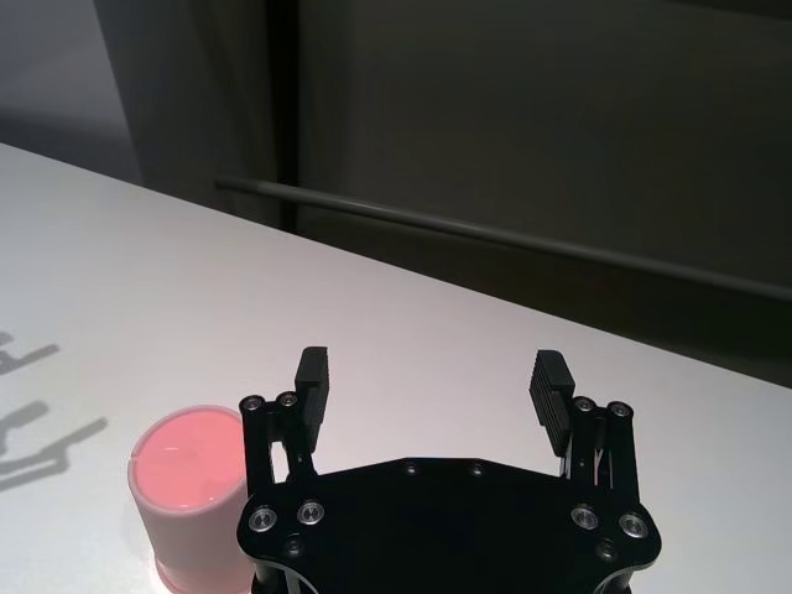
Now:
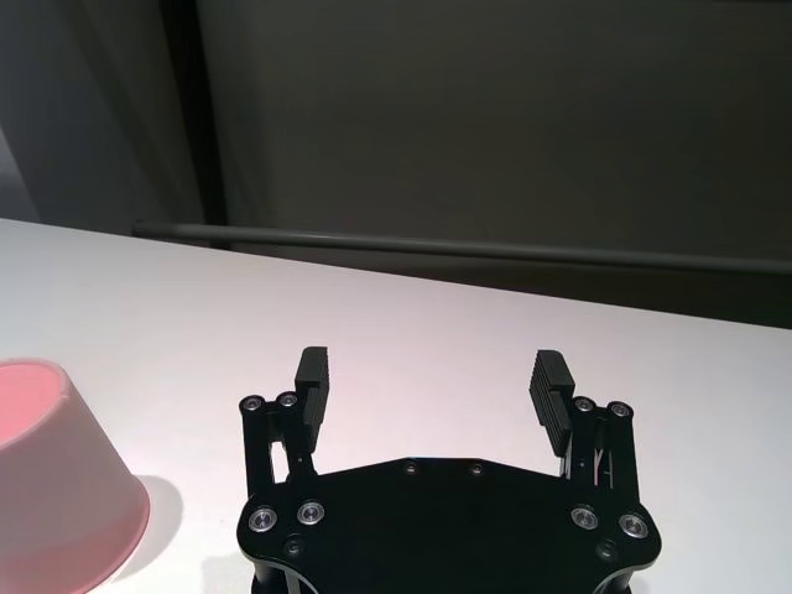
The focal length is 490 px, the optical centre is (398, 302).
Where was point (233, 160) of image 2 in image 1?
[314, 120]
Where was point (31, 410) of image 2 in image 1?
[230, 466]
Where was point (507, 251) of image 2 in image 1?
[578, 261]
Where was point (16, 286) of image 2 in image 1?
[138, 263]
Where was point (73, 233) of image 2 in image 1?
[182, 207]
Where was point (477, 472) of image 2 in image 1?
on the gripper
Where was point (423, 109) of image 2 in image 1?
[516, 99]
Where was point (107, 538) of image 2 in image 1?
hidden
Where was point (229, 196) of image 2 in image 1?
[304, 154]
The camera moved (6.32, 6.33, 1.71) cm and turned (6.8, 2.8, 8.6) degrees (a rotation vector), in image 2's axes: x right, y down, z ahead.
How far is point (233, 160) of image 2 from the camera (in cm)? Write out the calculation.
Match in image 1: (314, 120)
Lens distortion: small
With the camera's turn undone = (314, 120) rotated by (-6.8, -2.8, -8.6) degrees = (271, 198)
Parallax in x = 271 − 233 = 38 px
Pixels from centre = 271 − 398 = -127 px
Depth = (focal length × move right − pixels from centre × move ahead) / parallax = (490 × 6.32 − (-127) × 1.71) / 38 = (3096.8 − (-217.17)) / 38 = 3313.97 / 38 = 87.2 cm
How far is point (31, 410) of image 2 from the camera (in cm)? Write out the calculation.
Match in image 1: (230, 466)
Lens distortion: small
With the camera's turn undone = (230, 466) rotated by (-6.8, -2.8, -8.6) degrees = (226, 565)
Parallax in x = 226 − 31 = 195 px
Pixels from centre = 226 − 398 = -172 px
Depth = (focal length × move right − pixels from centre × move ahead) / parallax = (490 × 6.32 − (-172) × 1.71) / 195 = (3096.8 − (-294.12)) / 195 = 3390.92 / 195 = 17.4 cm
